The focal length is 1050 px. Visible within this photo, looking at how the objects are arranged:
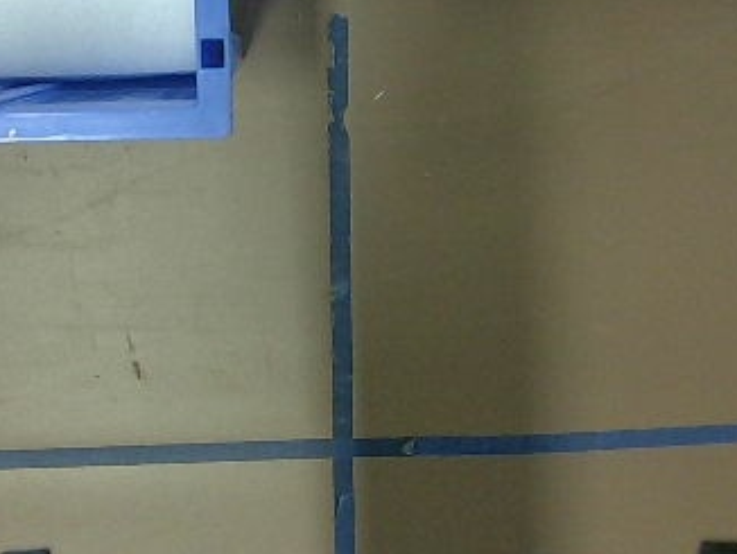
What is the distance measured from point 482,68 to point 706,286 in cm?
15.7

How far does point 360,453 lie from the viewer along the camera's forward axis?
543 mm

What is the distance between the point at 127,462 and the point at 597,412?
0.240 metres

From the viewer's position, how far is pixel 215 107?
35.9cm

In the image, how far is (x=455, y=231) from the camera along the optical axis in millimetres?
520

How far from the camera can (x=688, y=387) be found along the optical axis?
0.549 m

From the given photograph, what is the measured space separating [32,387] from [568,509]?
0.281m

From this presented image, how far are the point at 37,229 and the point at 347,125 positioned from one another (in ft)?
0.525

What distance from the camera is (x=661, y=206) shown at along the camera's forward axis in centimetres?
52.6

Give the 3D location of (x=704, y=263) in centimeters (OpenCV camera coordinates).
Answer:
(16.6, -0.7, 53.4)

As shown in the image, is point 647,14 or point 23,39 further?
point 647,14

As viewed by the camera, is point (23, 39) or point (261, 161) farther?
point (261, 161)

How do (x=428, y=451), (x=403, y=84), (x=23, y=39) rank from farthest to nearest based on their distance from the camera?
(x=428, y=451)
(x=403, y=84)
(x=23, y=39)

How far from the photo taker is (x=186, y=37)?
456mm

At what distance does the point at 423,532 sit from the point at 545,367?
0.350 feet

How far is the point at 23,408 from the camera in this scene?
0.523 meters

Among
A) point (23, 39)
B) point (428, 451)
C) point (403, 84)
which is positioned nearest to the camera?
point (23, 39)

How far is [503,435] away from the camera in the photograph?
0.547m

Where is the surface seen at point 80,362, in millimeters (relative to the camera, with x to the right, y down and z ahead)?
(-145, 43, 520)

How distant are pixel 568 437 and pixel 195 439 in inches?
7.47

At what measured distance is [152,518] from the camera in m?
0.543

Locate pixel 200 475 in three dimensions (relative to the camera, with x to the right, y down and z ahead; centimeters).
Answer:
(-8.6, 10.1, 53.9)

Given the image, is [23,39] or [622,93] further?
[622,93]
